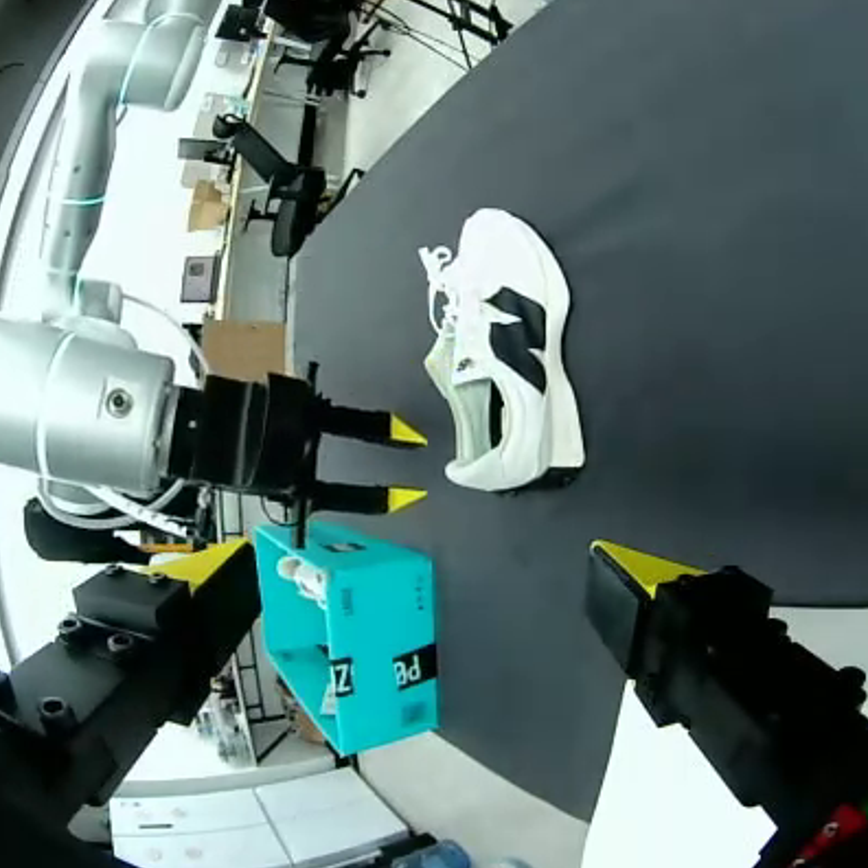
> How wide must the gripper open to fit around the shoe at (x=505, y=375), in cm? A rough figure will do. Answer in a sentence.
It's about 13cm across.
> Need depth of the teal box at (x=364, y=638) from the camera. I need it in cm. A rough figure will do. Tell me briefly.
Estimated at 52cm.
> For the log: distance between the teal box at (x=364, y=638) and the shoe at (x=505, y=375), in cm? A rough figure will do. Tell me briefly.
About 38cm apart.
